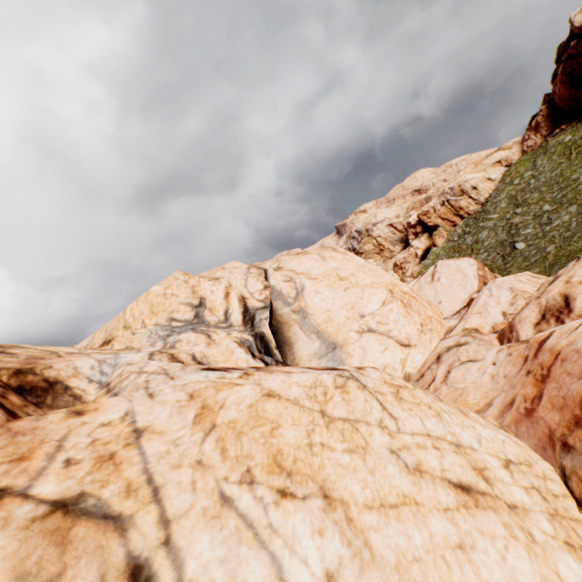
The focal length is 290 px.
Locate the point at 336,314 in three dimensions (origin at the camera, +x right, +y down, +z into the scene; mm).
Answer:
(1971, 1015, 12742)

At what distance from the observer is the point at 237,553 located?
2.90 metres

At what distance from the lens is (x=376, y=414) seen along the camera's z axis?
552 centimetres

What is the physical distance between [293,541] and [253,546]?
1.50 ft

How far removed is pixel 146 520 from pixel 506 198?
50.3m

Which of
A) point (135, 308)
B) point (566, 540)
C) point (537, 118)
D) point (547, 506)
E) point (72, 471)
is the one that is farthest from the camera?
point (537, 118)

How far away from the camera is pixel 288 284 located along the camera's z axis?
45.8 ft

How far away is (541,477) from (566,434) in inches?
39.0

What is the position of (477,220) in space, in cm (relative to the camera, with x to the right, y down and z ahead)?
(2721, -1026, 4238)

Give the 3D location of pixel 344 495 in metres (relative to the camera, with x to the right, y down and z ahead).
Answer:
(0.71, 2.74, 3.90)

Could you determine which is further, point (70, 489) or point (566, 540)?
point (566, 540)

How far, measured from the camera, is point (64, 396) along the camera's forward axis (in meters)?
5.16

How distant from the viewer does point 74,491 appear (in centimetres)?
285

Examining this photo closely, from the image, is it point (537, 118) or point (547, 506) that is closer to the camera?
point (547, 506)

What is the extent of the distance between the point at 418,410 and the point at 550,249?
32.0 m

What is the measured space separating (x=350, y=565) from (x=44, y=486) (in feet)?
10.6

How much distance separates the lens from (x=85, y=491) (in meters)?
2.90

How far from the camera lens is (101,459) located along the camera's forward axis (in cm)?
335

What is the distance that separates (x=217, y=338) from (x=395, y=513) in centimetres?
637

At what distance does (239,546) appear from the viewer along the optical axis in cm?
295

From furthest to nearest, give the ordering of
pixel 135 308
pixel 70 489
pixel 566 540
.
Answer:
pixel 135 308, pixel 566 540, pixel 70 489

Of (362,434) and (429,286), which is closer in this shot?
(362,434)

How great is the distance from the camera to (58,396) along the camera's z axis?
5.09m
